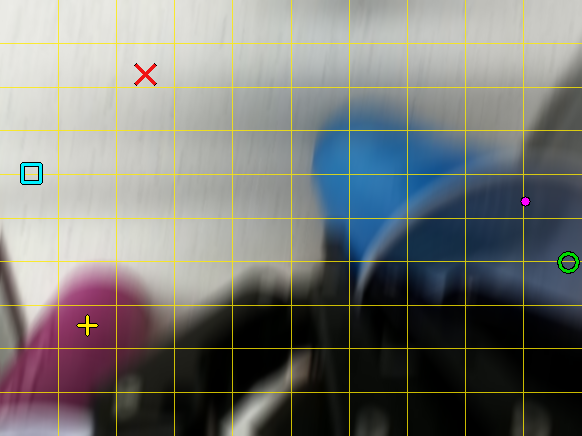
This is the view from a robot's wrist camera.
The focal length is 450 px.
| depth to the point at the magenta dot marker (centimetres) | 18.0 |
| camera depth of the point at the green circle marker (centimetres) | 17.4 |
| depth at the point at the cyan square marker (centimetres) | 23.5 |
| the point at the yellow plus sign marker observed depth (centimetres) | 22.4 |
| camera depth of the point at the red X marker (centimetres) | 22.1 |
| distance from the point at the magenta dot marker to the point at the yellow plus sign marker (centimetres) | 21.0 |
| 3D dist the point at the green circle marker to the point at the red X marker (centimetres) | 20.4 |
